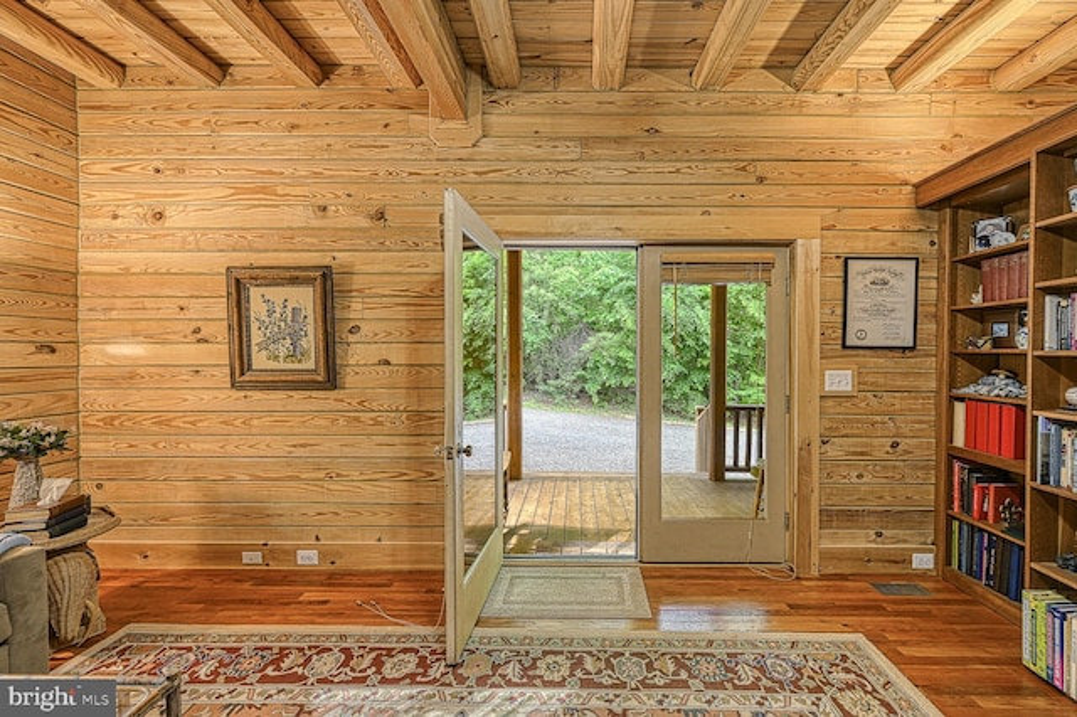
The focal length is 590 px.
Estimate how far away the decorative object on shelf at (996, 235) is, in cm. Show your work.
Edge pixels: (970, 237), (1015, 229)
True size ≈ 24.3 cm
Size in pixels = √((1015 - 970)² + (237 - 229)²) = 46 px
Depth = focal length · true size / size in pixels = 590 · 24.3 / 46 = 311.7 cm
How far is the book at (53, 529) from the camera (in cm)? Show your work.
Edge pixels: (29, 537), (88, 520)
True size ≈ 26.7 cm
Size in pixels = √((88 - 29)² + (537 - 520)²) = 61 px
Depth = focal length · true size / size in pixels = 590 · 26.7 / 61 = 258.2 cm
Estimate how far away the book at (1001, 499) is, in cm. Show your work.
Edge pixels: (981, 505), (1022, 505)
True size ≈ 21.6 cm
Size in pixels = 1022 - 981 = 41 px
Depth = focal length · true size / size in pixels = 590 · 21.6 / 41 = 310.8 cm
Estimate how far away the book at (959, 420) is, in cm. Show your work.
Edge pixels: (959, 400), (958, 447)
True size ≈ 26.8 cm
Size in pixels = √((959 - 958)² + (447 - 400)²) = 47 px
Depth = focal length · true size / size in pixels = 590 · 26.8 / 47 = 336.4 cm
